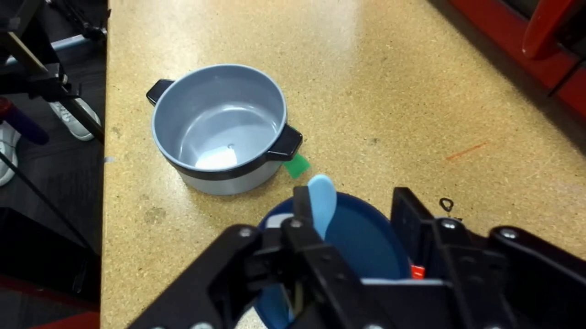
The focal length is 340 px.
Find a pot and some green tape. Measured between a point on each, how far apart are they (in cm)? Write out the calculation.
Pot: at (226, 140), depth ≈ 35.9 cm
Green tape: at (298, 168), depth ≈ 34.1 cm
Offset across the image ≈ 8.2 cm
Depth offset = 35.9 − 34.1 = 1.8 cm
Distance = √(offset across the image² + depth offset²) = √(8.2² + 1.8²) = 8.4 cm
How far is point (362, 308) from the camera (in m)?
0.075
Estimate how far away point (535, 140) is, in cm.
35.1
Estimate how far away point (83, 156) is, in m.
1.205
